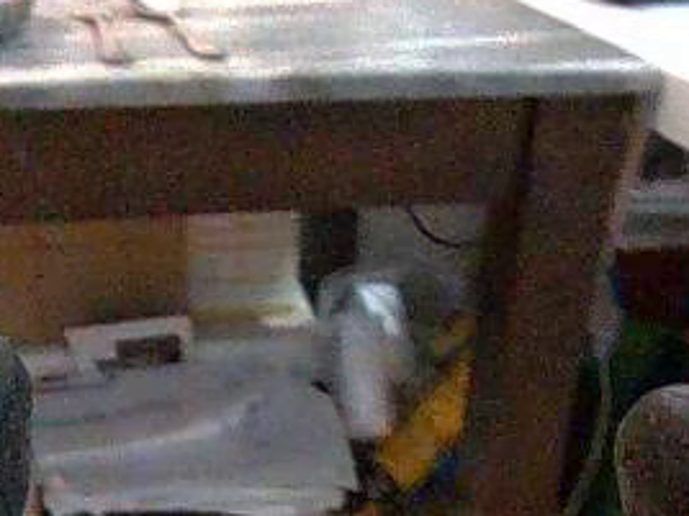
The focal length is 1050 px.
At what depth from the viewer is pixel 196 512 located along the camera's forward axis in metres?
1.01

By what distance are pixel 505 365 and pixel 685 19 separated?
1.035 ft

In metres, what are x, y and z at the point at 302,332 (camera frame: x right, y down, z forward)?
(-0.050, 0.090, 1.230)

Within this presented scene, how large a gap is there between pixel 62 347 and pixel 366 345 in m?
0.34

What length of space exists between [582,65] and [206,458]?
57.6 cm

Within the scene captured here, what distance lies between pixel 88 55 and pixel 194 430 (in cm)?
51.7

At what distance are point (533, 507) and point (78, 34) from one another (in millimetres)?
492

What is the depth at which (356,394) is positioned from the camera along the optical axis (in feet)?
3.87

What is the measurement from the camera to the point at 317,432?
1087 millimetres

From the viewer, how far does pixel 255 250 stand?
123.2 centimetres

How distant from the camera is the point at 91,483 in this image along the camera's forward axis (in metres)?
1.00

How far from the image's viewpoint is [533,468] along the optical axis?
2.645 feet

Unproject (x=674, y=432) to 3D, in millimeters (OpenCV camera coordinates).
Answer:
(31, 17, 100)

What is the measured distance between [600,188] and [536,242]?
0.05 metres

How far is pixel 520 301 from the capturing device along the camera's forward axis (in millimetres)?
737

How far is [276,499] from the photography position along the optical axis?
1.02 metres

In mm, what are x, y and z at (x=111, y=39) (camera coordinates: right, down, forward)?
(-148, -138, 668)

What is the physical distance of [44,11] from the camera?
0.73m
